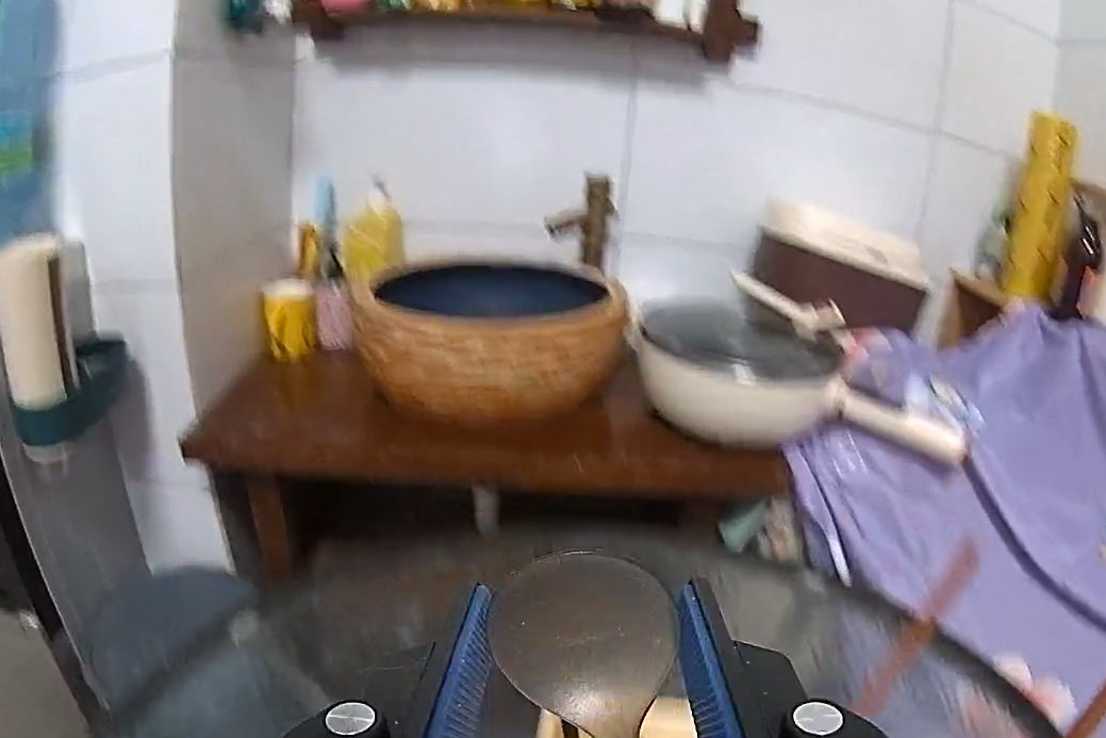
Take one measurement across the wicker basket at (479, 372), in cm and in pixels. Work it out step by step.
Physical span ~ 34.7 cm
Edges: (356, 343), (622, 345)
Span in the image = sqrt((622 - 356)**2 + (345 - 343)**2) = 266 px
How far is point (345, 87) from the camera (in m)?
0.966
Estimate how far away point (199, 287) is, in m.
0.767
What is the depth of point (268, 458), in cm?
75.1
